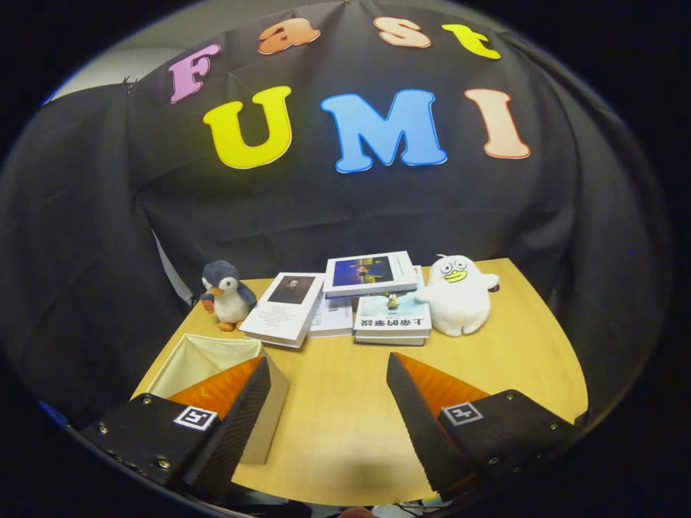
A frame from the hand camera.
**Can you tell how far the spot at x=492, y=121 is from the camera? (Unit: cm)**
50.4 cm

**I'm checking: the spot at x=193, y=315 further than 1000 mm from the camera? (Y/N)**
N

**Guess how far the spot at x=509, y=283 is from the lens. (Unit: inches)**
24.0 in

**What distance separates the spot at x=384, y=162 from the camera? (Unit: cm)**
68.1 cm

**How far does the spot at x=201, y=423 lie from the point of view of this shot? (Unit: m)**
0.054 m

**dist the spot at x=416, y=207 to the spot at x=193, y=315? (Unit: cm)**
92.6 cm

